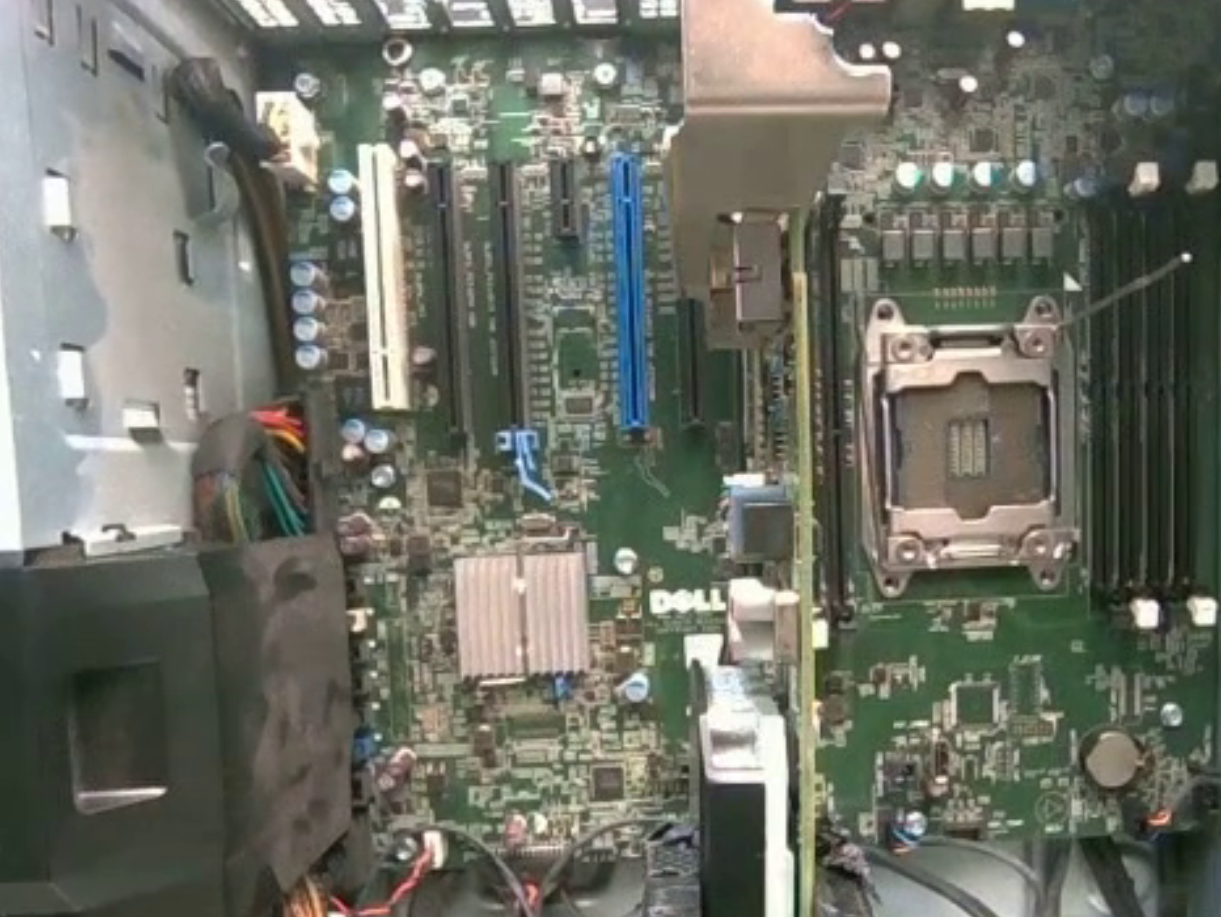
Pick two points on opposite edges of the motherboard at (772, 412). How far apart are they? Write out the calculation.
Actual size: about 30.5 cm
Opposite edges: (338, 434), (1215, 390)
Size in pixels = sqrt((1215 - 338)^2 + (434 - 390)^2) = 878 px
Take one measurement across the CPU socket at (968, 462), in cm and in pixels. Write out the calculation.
Actual size: about 8.3 cm
Opposite edges: (964, 326), (972, 566)
Size in pixels = sqrt((972 - 964)^2 + (566 - 326)^2) = 240 px
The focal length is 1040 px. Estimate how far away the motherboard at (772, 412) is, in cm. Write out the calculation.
Distance from the camera = focal length * actual size / size in pixels = 1040 * 30.5 / 878 = 36.1 cm
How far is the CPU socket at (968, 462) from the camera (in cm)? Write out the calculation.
Distance from the camera = focal length * actual size / size in pixels = 1040 * 8.3 / 240 = 36.0 cm
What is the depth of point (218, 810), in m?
0.247
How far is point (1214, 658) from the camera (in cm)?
37.3
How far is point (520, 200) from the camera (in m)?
0.348
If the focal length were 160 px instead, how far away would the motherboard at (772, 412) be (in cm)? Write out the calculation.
Distance from the camera = focal length * actual size / size in pixels = 160 * 30.5 / 878 = 5.6 cm
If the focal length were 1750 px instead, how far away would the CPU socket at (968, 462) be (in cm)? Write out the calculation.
Distance from the camera = focal length * actual size / size in pixels = 1750 * 8.3 / 240 = 60.5 cm
